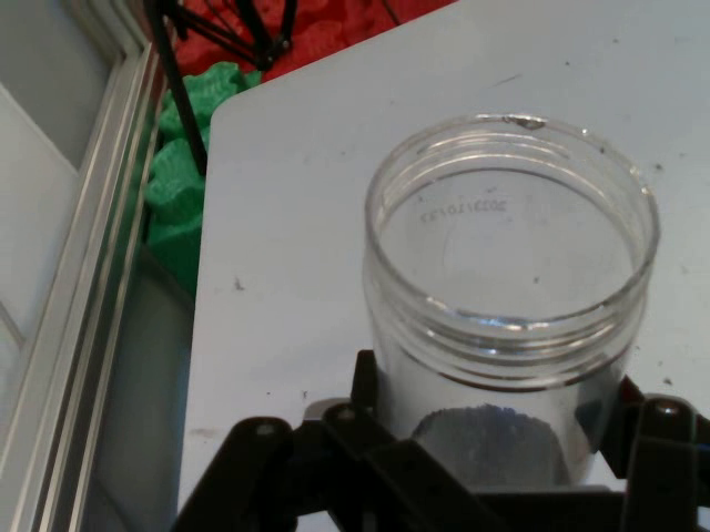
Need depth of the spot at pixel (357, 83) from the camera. Close to 0.667 meters.
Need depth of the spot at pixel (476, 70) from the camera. Close to 0.606 meters.
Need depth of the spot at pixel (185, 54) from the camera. Close to 0.986 meters.
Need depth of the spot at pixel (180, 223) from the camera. Close to 0.781 meters.
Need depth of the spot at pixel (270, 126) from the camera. Close to 0.676 meters.
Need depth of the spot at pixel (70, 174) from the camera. Close to 0.803 meters.
